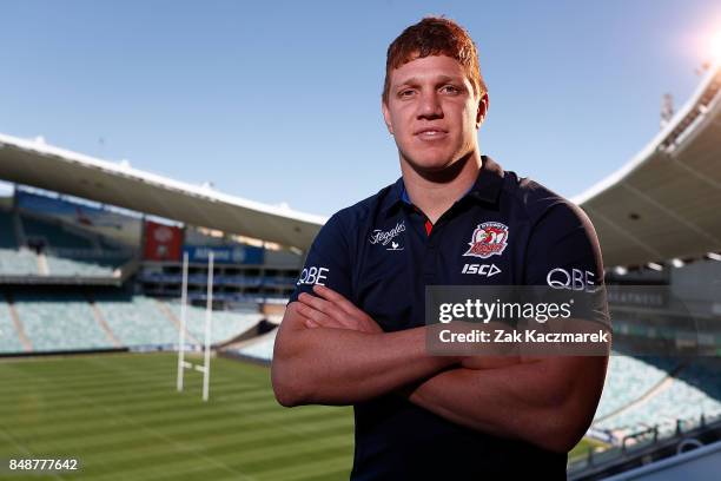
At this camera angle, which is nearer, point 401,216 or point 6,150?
point 401,216

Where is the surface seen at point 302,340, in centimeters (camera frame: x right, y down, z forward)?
(-18, 31, 181)

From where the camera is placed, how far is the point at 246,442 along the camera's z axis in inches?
701

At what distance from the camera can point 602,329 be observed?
153 cm

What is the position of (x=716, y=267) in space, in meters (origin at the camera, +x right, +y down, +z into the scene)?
(1.33, 0.10, 2.20)

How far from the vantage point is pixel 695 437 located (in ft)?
34.1

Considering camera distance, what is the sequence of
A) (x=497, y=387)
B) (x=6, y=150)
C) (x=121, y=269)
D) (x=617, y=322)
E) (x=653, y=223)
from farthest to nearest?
1. (x=121, y=269)
2. (x=6, y=150)
3. (x=653, y=223)
4. (x=617, y=322)
5. (x=497, y=387)

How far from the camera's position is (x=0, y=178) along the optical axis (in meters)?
44.0

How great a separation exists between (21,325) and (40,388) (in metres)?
12.9

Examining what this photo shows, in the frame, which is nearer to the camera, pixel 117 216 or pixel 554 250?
pixel 554 250

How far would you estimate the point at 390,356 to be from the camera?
62.0 inches

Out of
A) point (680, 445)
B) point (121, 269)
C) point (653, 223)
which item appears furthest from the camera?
point (121, 269)

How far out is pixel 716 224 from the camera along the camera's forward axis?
1827 centimetres

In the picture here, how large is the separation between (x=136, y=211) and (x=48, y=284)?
25.7ft

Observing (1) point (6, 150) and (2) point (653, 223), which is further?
(1) point (6, 150)

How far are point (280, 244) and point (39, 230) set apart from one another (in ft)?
65.0

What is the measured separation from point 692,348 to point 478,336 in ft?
5.60

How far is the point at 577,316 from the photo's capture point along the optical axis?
1534 mm

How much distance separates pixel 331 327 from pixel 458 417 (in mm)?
454

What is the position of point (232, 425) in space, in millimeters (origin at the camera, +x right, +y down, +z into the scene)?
(-4274, 6165, 19766)

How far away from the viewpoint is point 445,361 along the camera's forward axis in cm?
156

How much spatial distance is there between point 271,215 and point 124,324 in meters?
14.2

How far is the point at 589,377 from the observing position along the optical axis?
59.4 inches
